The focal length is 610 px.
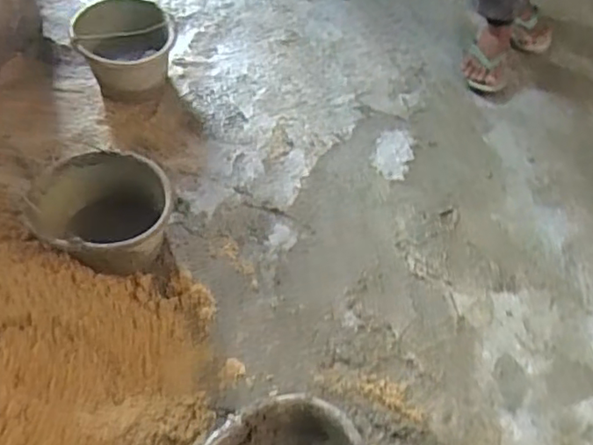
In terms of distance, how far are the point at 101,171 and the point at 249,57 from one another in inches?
23.74

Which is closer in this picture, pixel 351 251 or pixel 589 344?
pixel 589 344

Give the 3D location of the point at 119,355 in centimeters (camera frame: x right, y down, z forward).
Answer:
(-30.7, 23.1, 107.4)

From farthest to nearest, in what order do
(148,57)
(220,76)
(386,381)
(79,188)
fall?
1. (220,76)
2. (148,57)
3. (79,188)
4. (386,381)

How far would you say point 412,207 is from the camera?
4.380ft

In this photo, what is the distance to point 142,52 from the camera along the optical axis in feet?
4.60

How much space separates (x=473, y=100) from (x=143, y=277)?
90.5cm

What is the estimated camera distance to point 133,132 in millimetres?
1517

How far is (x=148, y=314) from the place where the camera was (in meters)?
1.16

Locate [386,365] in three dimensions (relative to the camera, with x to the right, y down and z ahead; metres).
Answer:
(0.165, 0.260, 1.114)

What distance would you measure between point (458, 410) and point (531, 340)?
0.680ft

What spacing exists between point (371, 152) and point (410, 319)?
440mm

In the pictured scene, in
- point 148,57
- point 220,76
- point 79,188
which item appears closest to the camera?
point 79,188

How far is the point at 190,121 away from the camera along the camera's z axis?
151.5 cm

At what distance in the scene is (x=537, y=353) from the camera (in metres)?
1.12

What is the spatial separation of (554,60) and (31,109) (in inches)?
51.98

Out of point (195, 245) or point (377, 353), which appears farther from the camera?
point (195, 245)

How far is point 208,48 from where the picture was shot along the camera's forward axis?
5.447 ft

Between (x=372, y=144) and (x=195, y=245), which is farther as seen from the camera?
(x=372, y=144)

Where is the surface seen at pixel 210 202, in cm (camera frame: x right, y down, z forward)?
(-18.7, -4.3, 133.7)

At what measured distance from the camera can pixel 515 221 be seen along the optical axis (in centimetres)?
129.9

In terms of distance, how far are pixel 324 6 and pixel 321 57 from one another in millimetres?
259

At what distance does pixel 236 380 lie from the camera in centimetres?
110.1
